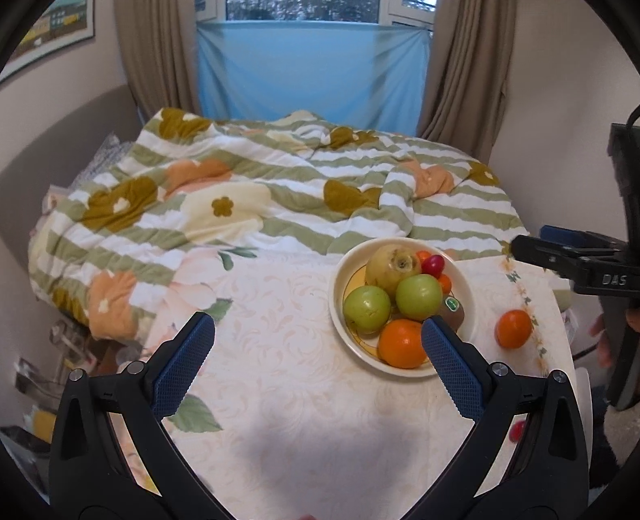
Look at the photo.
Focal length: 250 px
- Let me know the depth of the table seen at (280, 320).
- 0.302 m
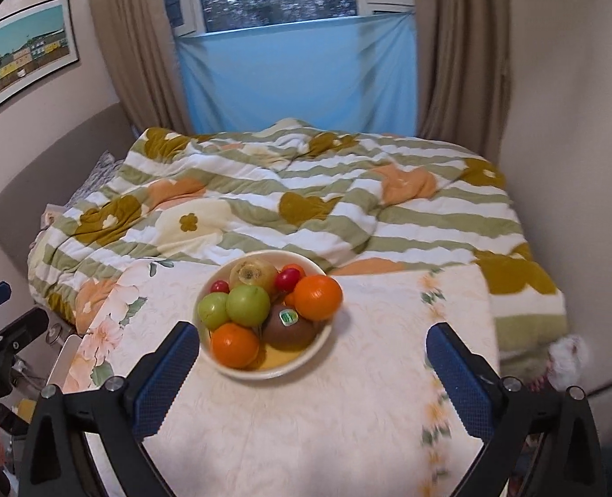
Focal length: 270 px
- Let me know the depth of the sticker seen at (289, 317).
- 0.317 m
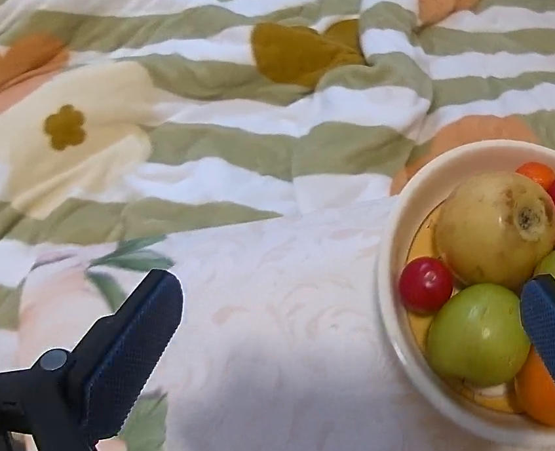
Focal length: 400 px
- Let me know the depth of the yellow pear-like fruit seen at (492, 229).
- 0.183 m
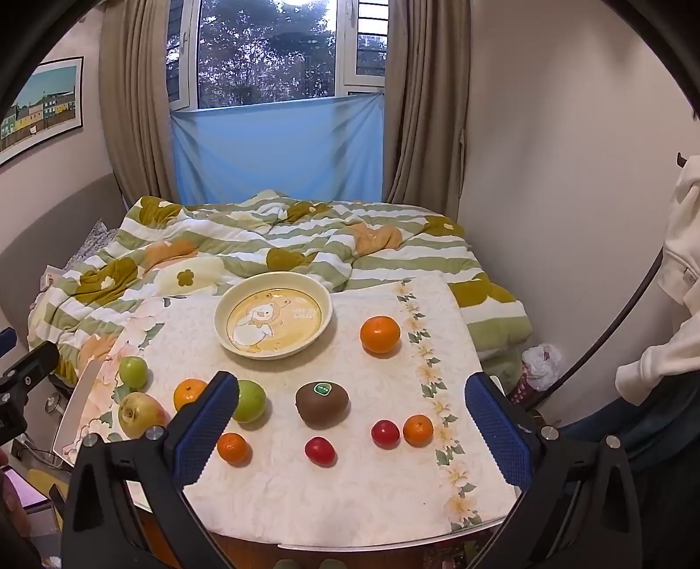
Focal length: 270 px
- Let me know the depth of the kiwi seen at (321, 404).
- 0.291 m
